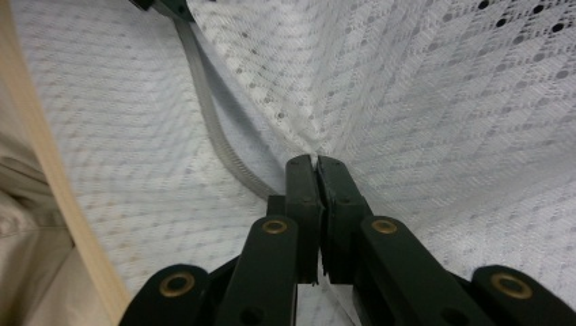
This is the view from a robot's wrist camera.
camera range to the point at column 258, row 264	5.9 cm.
distance from the point at column 261, row 270 to the point at column 280, row 281	0.5 cm.
depth to the point at column 345, row 238	7.7 cm.
more distant: the point at column 261, row 270 or the point at column 117, row 238	The point at column 117, row 238.
the point at column 280, row 281 distance to camera	5.4 cm.
the point at column 175, row 276 distance from viewpoint	5.7 cm.
the point at column 21, row 230 z distance from camera	18.0 cm.
